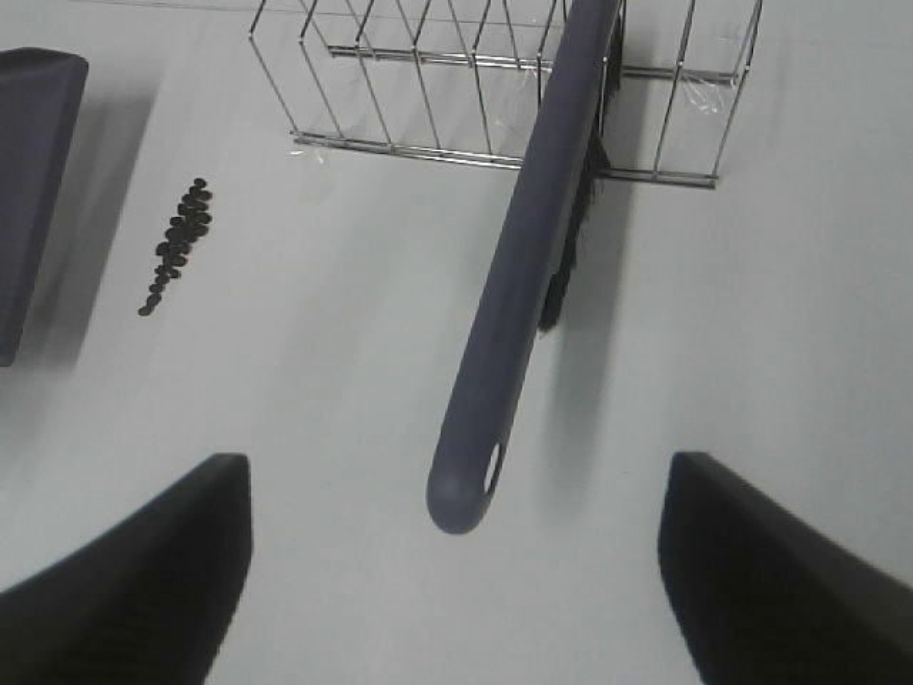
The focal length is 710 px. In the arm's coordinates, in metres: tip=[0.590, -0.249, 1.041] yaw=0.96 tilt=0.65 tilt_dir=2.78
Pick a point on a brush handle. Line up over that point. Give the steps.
Brush handle: pixel (514, 300)
Going straight down, the gripper lands at: (542, 508)
Offset right in the image ≈ -0.004 m
Offset up in the image ≈ 0.091 m
Image right, in the arm's axes = (cos(yaw), sin(yaw)) = (cos(0.96), sin(0.96)) = (0.574, 0.819)
Image up, in the arm's axes = (-sin(yaw), cos(yaw)) = (-0.819, 0.574)
Move = offset right × image right + offset up × image up = -0.004 × (0.574, 0.819) + 0.091 × (-0.819, 0.574) = (-0.077, 0.049) m
New position = tip + move = (0.590, -0.249) + (-0.077, 0.049) = (0.513, -0.200) m
Length of the move = √((-0.077)² + 0.049²) = 0.091 m
Already lined up (within 0.02 m)? 0.091 ≥ 0.02, so no
